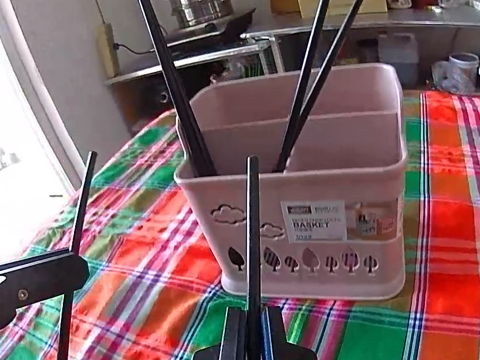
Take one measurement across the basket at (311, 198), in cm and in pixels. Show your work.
Actual size ≈ 13.9 cm
Edges: (176, 182), (404, 182)
Size in the image = 404 - 176 = 228 px
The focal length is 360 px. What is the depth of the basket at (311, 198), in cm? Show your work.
Depth = focal length · actual size / size in the image = 360 · 13.9 / 228 = 21.9 cm
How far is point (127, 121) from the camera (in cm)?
151.6
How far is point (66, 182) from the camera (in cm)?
140.5
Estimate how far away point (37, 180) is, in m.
2.435
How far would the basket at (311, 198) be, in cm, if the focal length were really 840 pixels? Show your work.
Depth = focal length · actual size / size in the image = 840 · 13.9 / 228 = 51.2 cm
